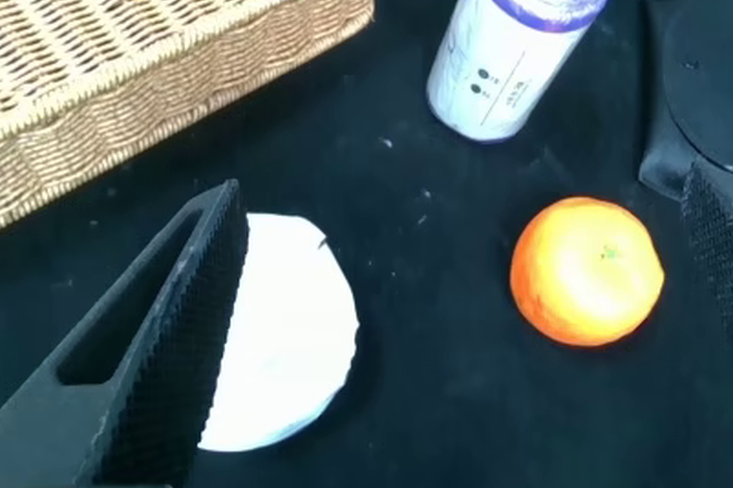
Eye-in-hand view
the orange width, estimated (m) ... 0.07
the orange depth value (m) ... 0.28
